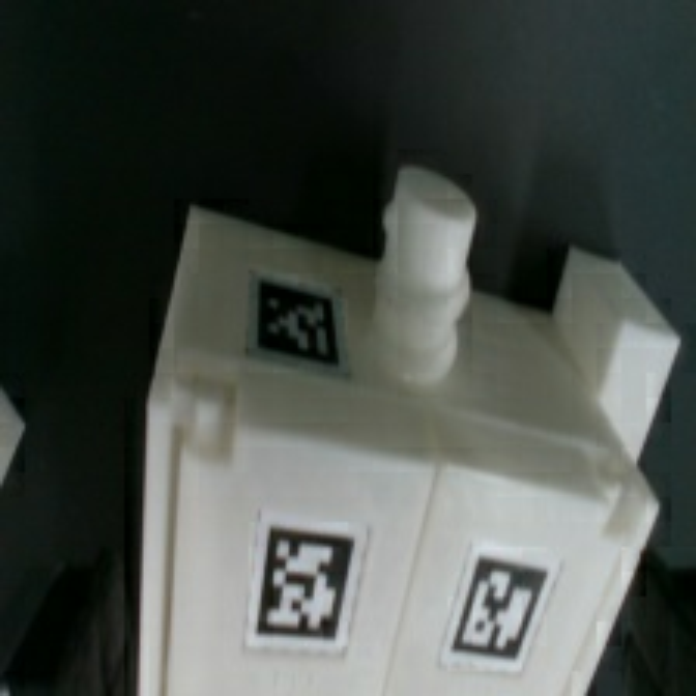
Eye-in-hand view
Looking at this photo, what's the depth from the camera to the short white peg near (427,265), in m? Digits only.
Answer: 0.118
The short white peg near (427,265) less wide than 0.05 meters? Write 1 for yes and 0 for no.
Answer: 1
